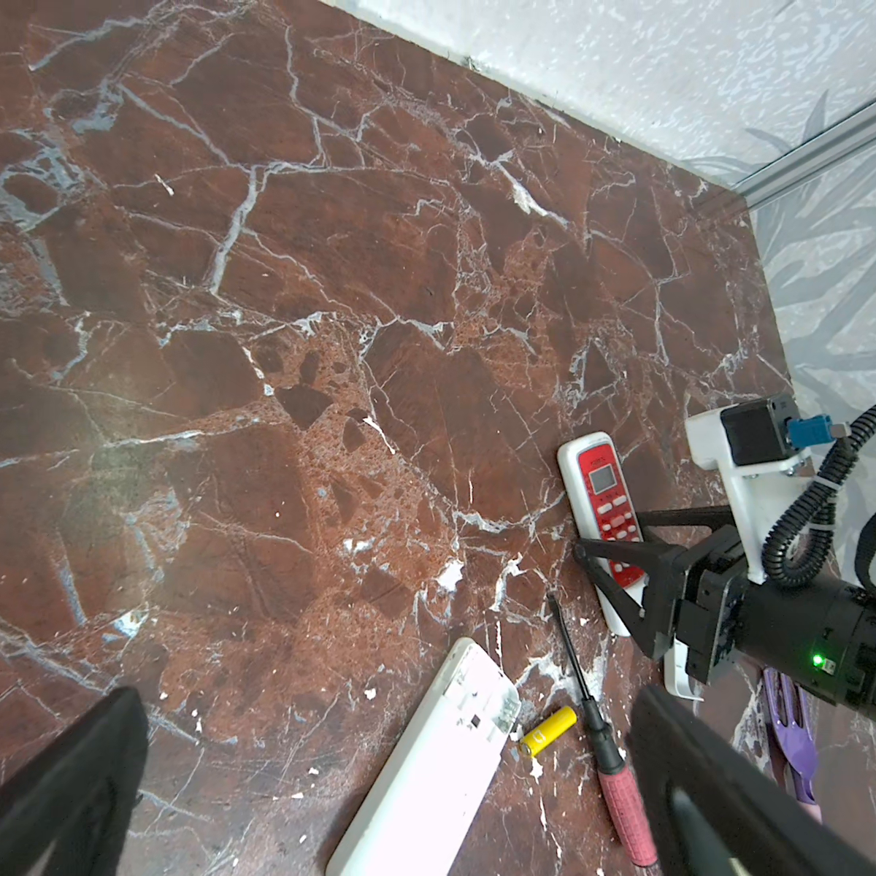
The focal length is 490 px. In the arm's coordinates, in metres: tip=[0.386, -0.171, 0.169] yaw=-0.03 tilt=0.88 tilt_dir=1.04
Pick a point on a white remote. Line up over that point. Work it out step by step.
White remote: at (428, 757)
Where the gripper would land: (207, 644)
Gap right in the image ≈ 0.110 m
Gap up in the image ≈ -0.054 m
Image right, in the arm's axes = (cos(yaw), sin(yaw)) = (cos(-0.03), sin(-0.03)) = (1.000, -0.030)
Image up, in the arm's axes = (-sin(yaw), cos(yaw)) = (0.030, 1.000)
Move = gap right × image right + gap up × image up = 0.110 × (1.000, -0.030) + (-0.054) × (0.030, 1.000) = (0.108, -0.057) m
Goal = tip + move = (0.386, -0.171) + (0.108, -0.057) = (0.494, -0.228) m
Length of the move = √(0.108² + (-0.057)²) = 0.122 m
Lined up before the move (within 0.02 m)? 0.122 ≥ 0.02, so no
